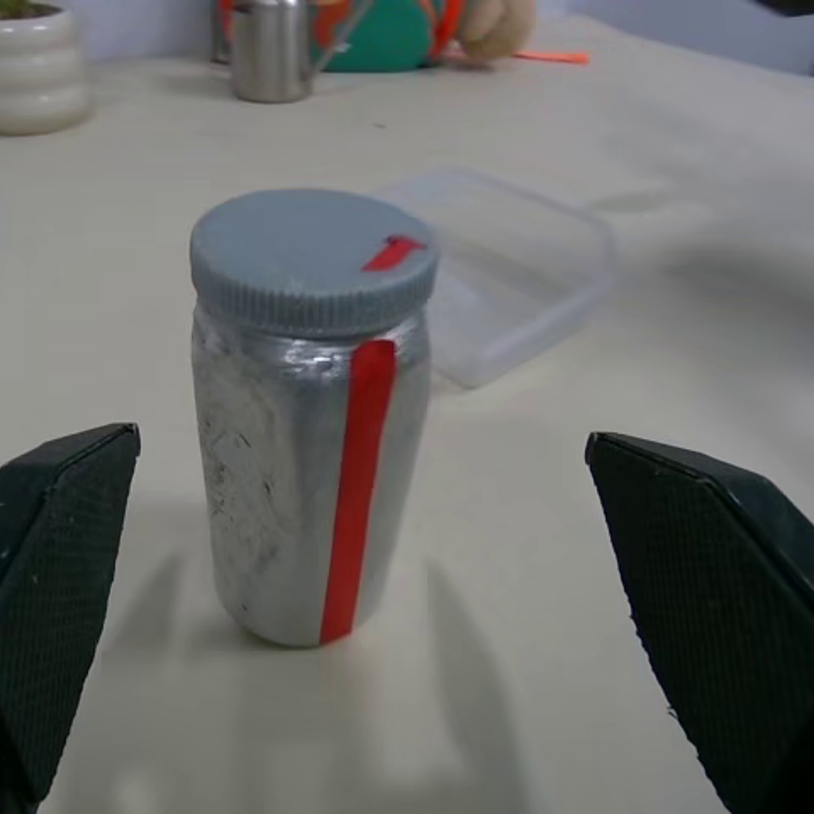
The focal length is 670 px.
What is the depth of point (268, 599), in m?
0.160
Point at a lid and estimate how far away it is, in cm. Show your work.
Pixel: (287, 262)
Edge pixels: (192, 263), (436, 263)
Size in the image = 436 - 192 = 244 px
True size ~ 4.2 cm
Depth = focal length * true size / size in the image = 670 * 4.2 / 244 = 11.5 cm
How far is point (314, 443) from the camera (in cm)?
12.2
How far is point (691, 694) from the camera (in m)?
0.076
